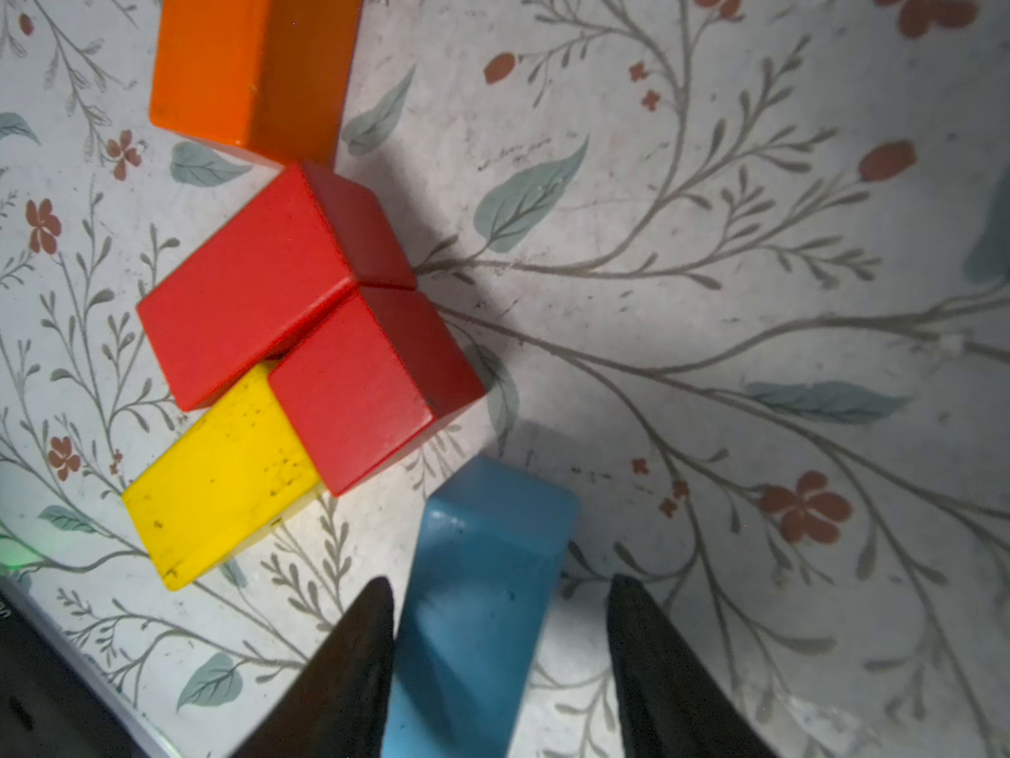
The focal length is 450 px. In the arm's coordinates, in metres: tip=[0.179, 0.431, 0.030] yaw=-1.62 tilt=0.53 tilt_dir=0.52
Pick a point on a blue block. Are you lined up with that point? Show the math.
Blue block: pixel (476, 601)
Where the gripper would land: (509, 604)
Gap right in the image ≈ -0.003 m
Gap up in the image ≈ 0.006 m
Image right, in the arm's axes = (cos(yaw), sin(yaw)) = (cos(-1.62), sin(-1.62)) = (-0.049, -0.999)
Image up, in the arm's axes = (-sin(yaw), cos(yaw)) = (0.999, -0.049)
Move = gap right × image right + gap up × image up = -0.003 × (-0.049, -0.999) + 0.006 × (0.999, -0.049) = (0.006, 0.003) m
Target = tip + move = (0.179, 0.431) + (0.006, 0.003) = (0.185, 0.434) m
Distance to move = √(0.006² + 0.003²) = 0.007 m
Lined up (within 0.02 m)? 0.007 < 0.02, so yes
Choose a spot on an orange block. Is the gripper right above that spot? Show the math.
Orange block: pixel (251, 43)
Where the gripper would land: (509, 604)
Gap right in the image ≈ -0.052 m
Gap up in the image ≈ 0.110 m
Image right, in the arm's axes = (cos(yaw), sin(yaw)) = (cos(-1.62), sin(-1.62)) = (-0.049, -0.999)
Image up, in the arm's axes = (-sin(yaw), cos(yaw)) = (0.999, -0.049)
Move = gap right × image right + gap up × image up = -0.052 × (-0.049, -0.999) + 0.110 × (0.999, -0.049) = (0.112, 0.047) m
Target = tip + move = (0.179, 0.431) + (0.112, 0.047) = (0.291, 0.478) m
Distance to move = √(0.112² + 0.047²) = 0.121 m
Lined up (within 0.02 m)? 0.121 ≥ 0.02, so no
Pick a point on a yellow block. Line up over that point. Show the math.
Yellow block: pixel (218, 483)
Where the gripper would land: (509, 604)
Gap right in the image ≈ -0.067 m
Gap up in the image ≈ 0.021 m
Image right, in the arm's axes = (cos(yaw), sin(yaw)) = (cos(-1.62), sin(-1.62)) = (-0.049, -0.999)
Image up, in the arm's axes = (-sin(yaw), cos(yaw)) = (0.999, -0.049)
Move = gap right × image right + gap up × image up = -0.067 × (-0.049, -0.999) + 0.021 × (0.999, -0.049) = (0.024, 0.066) m
Target = tip + move = (0.179, 0.431) + (0.024, 0.066) = (0.203, 0.497) m
Distance to move = √(0.024² + 0.066²) = 0.070 m
Lined up already (within 0.02 m)? 0.070 ≥ 0.02, so no
